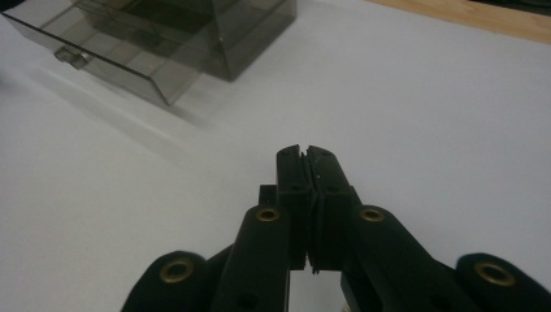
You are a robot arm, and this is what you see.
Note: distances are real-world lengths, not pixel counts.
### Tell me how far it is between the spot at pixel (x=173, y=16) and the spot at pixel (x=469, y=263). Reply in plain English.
My estimate is 28 cm.

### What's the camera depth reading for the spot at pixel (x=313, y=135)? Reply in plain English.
Maybe 24 cm.

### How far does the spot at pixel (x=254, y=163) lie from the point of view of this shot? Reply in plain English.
About 23 cm from the camera.

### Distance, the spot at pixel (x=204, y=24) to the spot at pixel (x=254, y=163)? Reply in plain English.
It's about 12 cm.

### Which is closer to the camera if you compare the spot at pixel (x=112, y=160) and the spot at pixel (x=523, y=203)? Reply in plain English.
The spot at pixel (x=523, y=203), by the look of it.

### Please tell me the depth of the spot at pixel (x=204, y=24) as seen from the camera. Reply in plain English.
24 cm, roughly.

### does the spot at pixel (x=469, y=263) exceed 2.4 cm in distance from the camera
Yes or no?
yes

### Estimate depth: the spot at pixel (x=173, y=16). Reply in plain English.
It's about 25 cm away.

